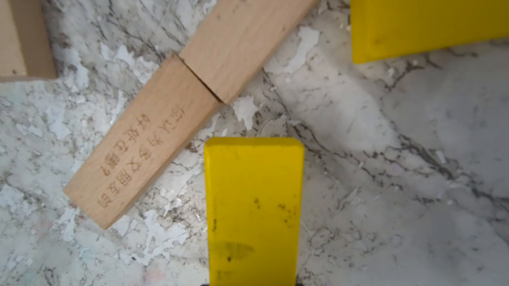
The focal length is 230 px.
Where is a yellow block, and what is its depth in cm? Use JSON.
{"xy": [254, 169], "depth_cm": 6.9}
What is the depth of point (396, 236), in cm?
11.2
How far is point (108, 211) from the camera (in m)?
0.103
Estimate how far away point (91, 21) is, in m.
0.098
